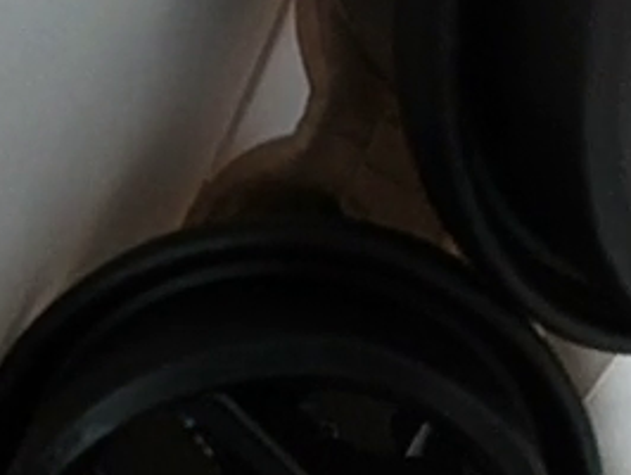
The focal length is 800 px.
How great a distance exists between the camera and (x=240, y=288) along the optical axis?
9.1 cm

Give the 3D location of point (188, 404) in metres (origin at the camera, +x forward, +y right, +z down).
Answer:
(0.082, -0.013, 0.018)

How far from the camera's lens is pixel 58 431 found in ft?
0.262

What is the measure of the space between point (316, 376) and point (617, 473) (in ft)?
0.530

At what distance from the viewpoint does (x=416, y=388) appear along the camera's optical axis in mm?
81

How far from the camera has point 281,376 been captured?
0.081 metres

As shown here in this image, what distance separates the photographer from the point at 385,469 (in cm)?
8.7

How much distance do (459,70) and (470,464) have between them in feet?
0.139

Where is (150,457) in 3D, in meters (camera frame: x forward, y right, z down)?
(0.085, -0.018, 0.024)

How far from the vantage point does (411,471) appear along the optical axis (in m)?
0.086

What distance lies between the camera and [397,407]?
83 millimetres

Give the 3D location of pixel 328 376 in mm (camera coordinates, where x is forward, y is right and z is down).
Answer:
(81, 1, 14)

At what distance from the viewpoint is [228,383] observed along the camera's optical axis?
8.1 cm

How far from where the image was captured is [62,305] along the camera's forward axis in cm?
9.4
